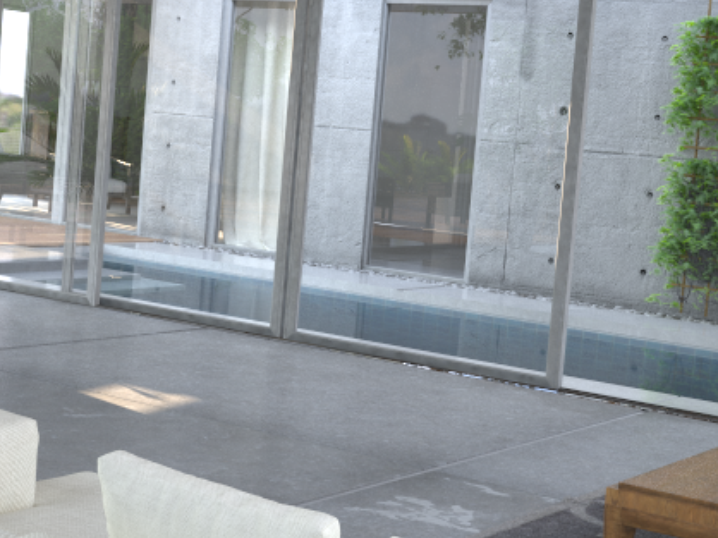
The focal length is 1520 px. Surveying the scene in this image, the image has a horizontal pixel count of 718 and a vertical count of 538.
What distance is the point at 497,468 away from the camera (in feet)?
20.2

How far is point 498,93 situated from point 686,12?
168 inches

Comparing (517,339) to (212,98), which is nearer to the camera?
(517,339)

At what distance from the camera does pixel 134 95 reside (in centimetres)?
978

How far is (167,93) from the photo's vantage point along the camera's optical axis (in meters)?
9.63

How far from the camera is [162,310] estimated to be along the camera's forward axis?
9.70m

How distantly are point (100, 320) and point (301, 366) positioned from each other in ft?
5.54

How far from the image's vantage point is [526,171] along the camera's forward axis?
825 cm

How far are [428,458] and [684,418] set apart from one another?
196cm

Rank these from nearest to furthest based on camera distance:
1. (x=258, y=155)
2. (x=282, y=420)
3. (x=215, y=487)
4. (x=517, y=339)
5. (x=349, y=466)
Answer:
(x=215, y=487), (x=349, y=466), (x=282, y=420), (x=517, y=339), (x=258, y=155)

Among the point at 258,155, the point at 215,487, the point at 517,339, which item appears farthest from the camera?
the point at 258,155

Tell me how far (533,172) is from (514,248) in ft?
1.39

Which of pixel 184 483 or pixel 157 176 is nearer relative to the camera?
pixel 184 483

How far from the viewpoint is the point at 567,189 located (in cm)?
811

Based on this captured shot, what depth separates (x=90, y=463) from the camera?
18.4 feet

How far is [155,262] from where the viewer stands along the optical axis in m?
9.72

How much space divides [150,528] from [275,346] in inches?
244

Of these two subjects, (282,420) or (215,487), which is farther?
(282,420)

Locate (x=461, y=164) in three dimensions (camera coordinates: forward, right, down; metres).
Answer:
(8.47, 0.57, -0.58)

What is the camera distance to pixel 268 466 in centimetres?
582

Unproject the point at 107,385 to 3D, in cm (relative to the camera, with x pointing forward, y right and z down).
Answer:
(718, -119, 55)

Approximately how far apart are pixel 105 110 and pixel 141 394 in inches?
128

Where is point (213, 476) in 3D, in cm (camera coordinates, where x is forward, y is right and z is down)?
(558, -53, 76)
